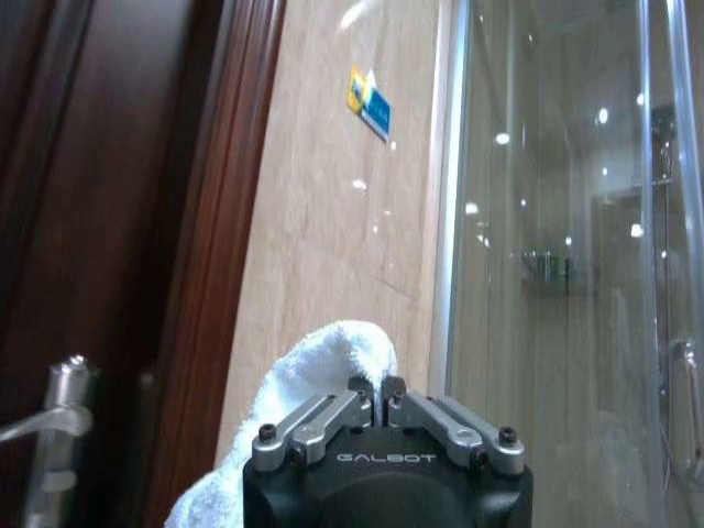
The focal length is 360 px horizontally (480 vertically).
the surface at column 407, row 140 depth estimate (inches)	30.4
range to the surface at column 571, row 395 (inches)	25.2
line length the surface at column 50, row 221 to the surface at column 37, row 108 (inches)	3.8
